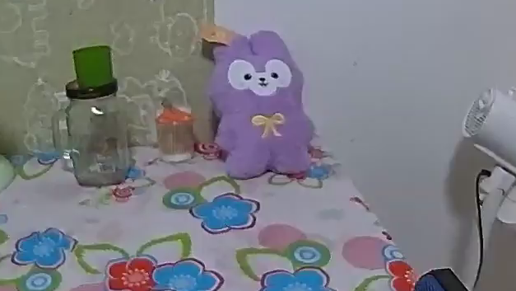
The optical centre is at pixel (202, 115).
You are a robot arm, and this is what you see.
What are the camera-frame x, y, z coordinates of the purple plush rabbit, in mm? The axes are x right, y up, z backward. 78, 53, -700
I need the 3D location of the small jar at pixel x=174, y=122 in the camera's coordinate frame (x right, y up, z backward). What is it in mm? -37, 7, -720
